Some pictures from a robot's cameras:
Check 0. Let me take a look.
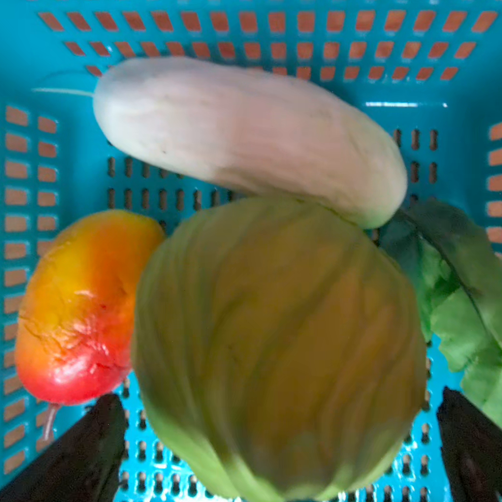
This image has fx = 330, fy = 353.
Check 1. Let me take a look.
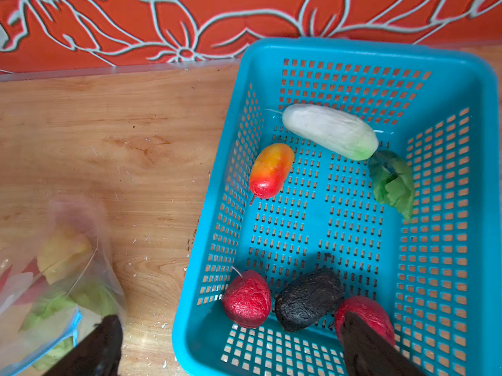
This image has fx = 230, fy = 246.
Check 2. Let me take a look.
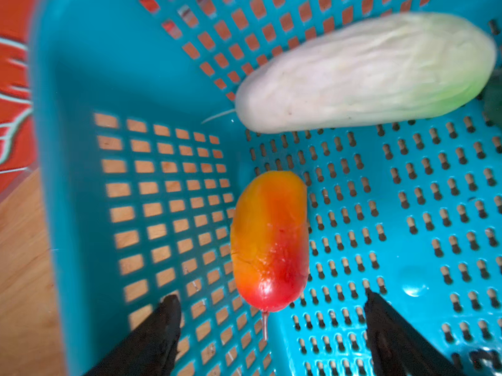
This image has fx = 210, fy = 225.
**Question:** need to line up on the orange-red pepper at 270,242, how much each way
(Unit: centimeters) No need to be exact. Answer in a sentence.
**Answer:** The lateral and vertical move bringing the gripper in line with the orange-red pepper at 270,242 is 0 centimeters to the left and 1 centimeter up.

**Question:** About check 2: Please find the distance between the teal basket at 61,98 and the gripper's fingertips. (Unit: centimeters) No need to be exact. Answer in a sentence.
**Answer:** From the fingertips, the distance to the teal basket at 61,98 comes to 12 centimeters.

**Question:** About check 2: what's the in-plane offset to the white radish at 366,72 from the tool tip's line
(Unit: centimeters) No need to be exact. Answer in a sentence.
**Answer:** To face the white radish at 366,72 head-on, the hand should translate 4 centimeters to the right and 9 centimeters up.

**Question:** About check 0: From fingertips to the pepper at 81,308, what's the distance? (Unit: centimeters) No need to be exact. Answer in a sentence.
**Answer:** The pepper at 81,308 lies roughly 8 centimeters from the fingertips.

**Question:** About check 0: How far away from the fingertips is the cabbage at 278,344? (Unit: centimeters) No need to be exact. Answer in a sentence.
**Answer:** The gap between the jaw tips and the cabbage at 278,344 is about 3 centimeters.

